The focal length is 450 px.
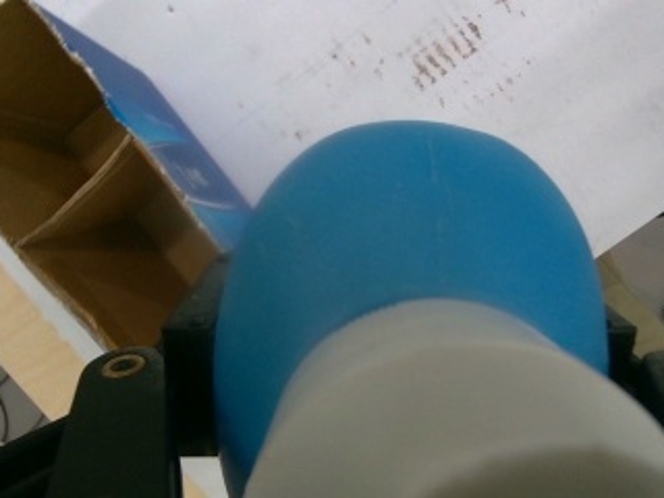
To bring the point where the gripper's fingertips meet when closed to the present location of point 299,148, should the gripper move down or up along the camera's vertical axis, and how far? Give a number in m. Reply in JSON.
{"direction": "up", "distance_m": 0.101}

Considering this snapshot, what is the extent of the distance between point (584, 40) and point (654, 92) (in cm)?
8.2

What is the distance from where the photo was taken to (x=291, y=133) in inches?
16.31

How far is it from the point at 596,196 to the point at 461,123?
0.475 ft

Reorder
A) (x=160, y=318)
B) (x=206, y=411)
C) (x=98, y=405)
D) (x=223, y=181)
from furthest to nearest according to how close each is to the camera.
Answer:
(x=223, y=181), (x=160, y=318), (x=206, y=411), (x=98, y=405)

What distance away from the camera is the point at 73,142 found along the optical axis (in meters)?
0.41

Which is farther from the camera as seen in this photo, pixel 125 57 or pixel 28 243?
pixel 125 57

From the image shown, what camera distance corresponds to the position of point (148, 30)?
0.40m

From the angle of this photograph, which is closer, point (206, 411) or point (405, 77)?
point (206, 411)

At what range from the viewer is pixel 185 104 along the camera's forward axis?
0.41 m

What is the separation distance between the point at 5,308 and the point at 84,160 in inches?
7.13

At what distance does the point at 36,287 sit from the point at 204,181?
25.2 centimetres

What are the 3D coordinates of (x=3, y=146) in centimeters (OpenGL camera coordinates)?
(-23.6, 7.4, -32.0)

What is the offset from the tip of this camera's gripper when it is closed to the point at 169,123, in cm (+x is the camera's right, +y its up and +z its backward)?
(-13.7, 10.6, -23.9)

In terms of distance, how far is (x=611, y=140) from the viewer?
16.23 inches

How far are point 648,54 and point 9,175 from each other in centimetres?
53.0

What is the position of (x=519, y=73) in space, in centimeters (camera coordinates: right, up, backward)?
(16.9, 15.8, -40.4)

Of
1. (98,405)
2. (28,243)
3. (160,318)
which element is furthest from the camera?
(160,318)

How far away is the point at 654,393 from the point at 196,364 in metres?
0.08

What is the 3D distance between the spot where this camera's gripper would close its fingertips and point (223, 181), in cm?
29.8

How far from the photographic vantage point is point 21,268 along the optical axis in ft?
1.45

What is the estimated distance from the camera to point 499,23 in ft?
1.31

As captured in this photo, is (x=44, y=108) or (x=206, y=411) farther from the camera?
(x=44, y=108)

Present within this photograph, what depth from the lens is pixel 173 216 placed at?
0.42 m

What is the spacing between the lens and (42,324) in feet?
1.50

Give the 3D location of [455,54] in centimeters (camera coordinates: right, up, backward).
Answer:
(11.0, 17.4, -40.2)

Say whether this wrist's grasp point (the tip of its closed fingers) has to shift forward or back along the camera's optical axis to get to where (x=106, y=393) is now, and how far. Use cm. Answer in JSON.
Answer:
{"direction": "back", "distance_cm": 3.9}
